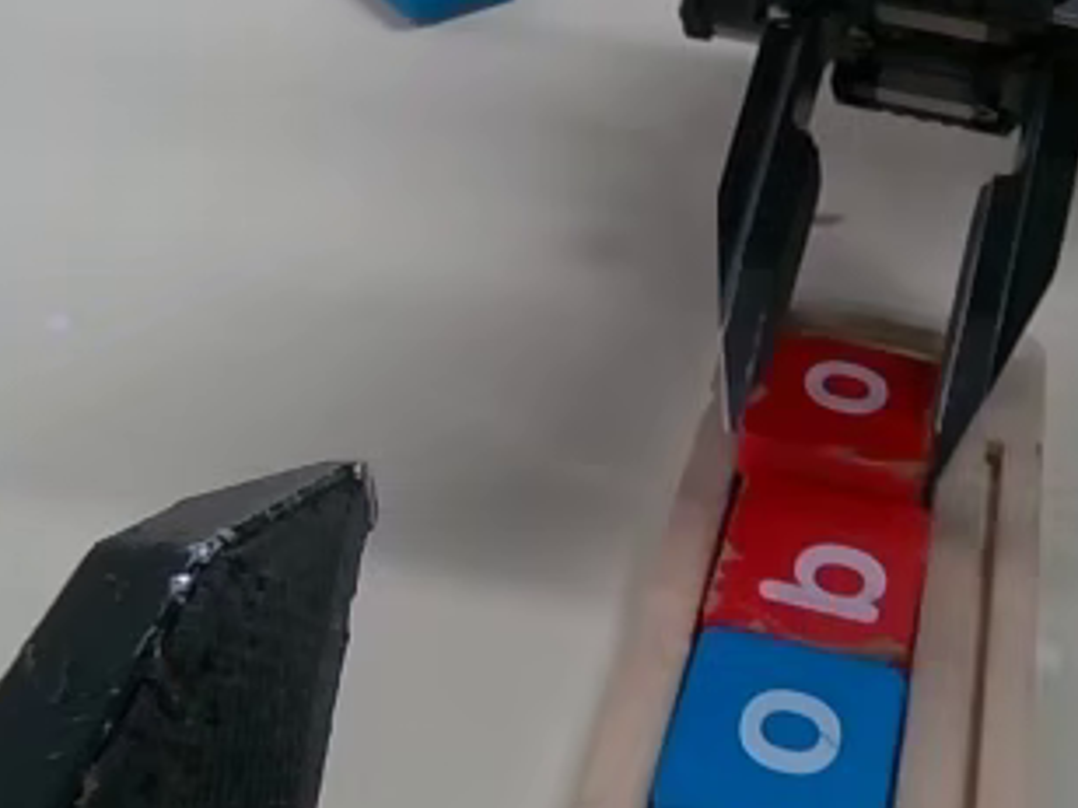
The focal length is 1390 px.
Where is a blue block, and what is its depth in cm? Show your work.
Location: (775, 774)
Endpoints: (668, 724), (889, 779)
Apparent size = √((889 − 668)² + (779 − 724)²) = 228 px
Real size ≈ 3.1 cm
Depth = focal length × real size ÷ apparent size = 1390 × 3.1 ÷ 228 = 18.9 cm
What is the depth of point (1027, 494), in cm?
23.8
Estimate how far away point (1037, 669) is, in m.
0.212
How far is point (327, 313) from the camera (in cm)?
26.1
